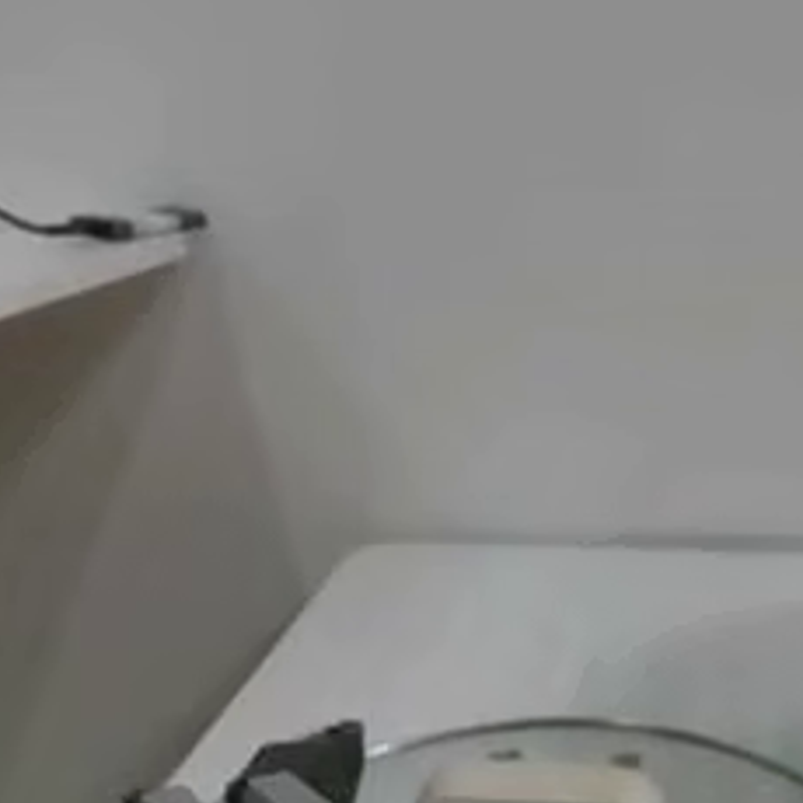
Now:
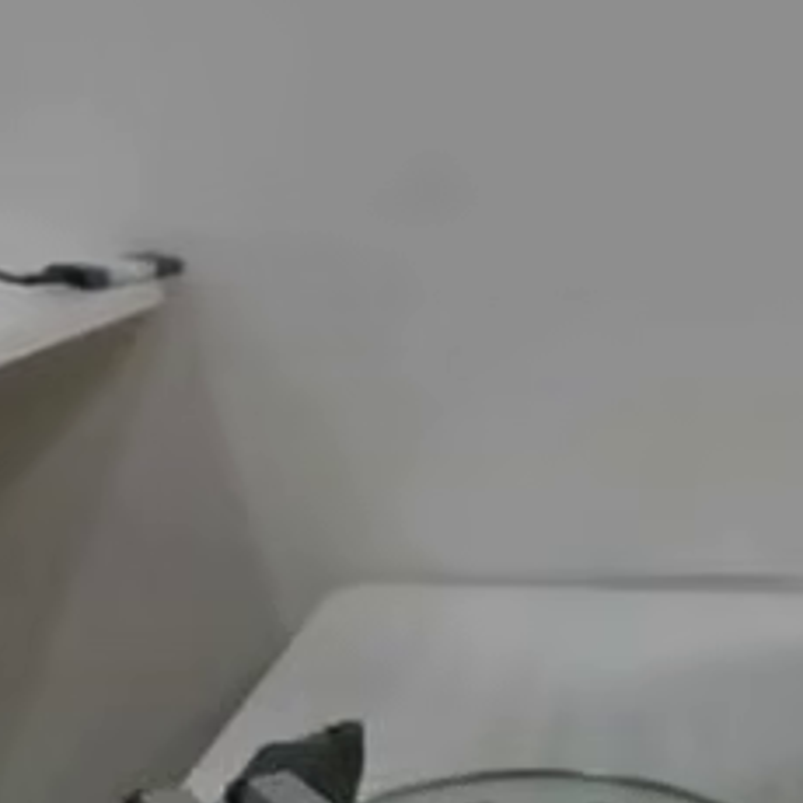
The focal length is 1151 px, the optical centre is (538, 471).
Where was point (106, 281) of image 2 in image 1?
[130, 232]
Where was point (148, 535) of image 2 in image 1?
[170, 493]
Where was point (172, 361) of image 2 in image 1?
[195, 316]
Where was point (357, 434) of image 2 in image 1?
[380, 390]
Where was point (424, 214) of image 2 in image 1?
[448, 167]
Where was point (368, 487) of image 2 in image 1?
[391, 443]
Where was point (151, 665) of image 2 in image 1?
[173, 623]
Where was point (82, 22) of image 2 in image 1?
out of view
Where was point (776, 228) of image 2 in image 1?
out of view
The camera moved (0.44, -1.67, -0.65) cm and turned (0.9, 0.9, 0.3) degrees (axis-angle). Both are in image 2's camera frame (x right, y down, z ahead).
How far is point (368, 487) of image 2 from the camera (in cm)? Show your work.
In image 1: (391, 443)
Lens distortion: small
Without the rotation = (391, 443) rotated by (-0.9, -0.9, -0.3) degrees = (373, 462)
Parallax in y = 462 − 487 = -25 px
Pixels from centre = 462 − 471 = -9 px
Depth = (focal length × move down − pixels from centre × move ahead) / parallax = (1151 × (-1.67) − (-9) × (-0.65)) / (-25) = (-1922.17 − 5.85) / (-25) = -1928.02 / (-25) = 77.1 cm
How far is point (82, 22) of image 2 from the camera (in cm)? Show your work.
In image 1: out of view, so can't triangulate
Estimated depth ≈ 71.6 cm
